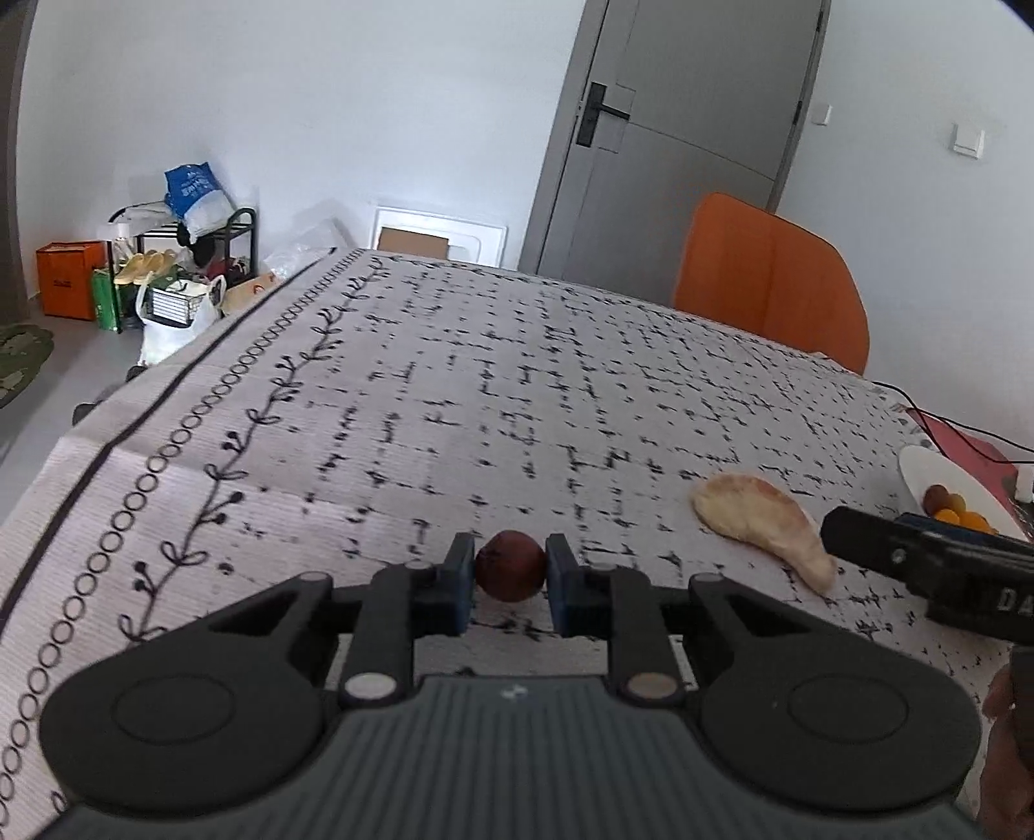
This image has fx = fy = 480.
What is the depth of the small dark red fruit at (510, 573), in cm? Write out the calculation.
True size: about 2.1 cm
Endpoints: (508, 602), (514, 530)
Apparent size = sqrt((514 - 508)^2 + (602 - 530)^2) = 72 px
Depth = focal length * true size / apparent size = 480 * 2.1 / 72 = 14.0 cm
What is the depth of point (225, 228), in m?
1.327
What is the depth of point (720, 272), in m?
0.681
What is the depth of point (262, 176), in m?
1.392
